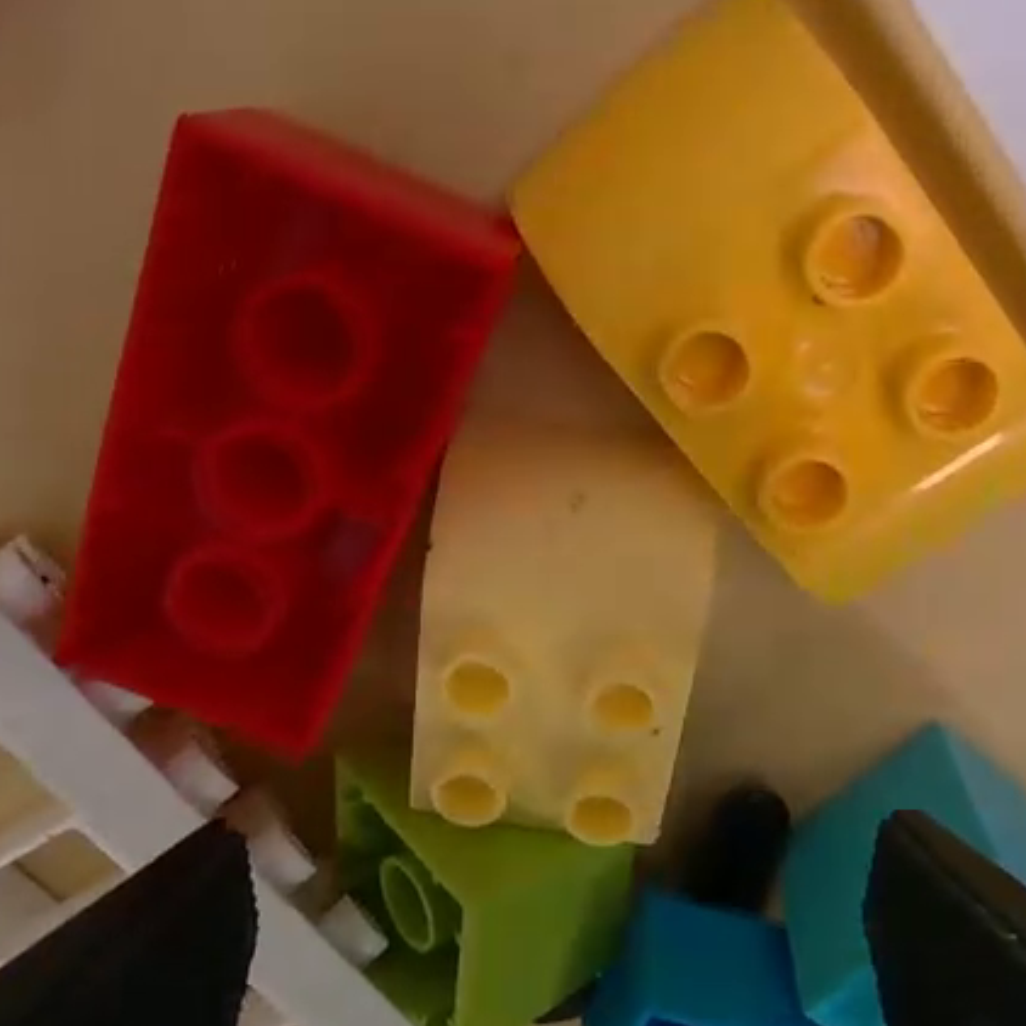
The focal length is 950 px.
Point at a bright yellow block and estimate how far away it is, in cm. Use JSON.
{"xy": [757, 203], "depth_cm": 8.6}
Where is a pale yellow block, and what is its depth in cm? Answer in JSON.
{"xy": [565, 545], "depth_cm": 10.8}
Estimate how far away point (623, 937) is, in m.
0.136
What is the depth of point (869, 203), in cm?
8.3
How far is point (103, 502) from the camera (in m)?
0.104
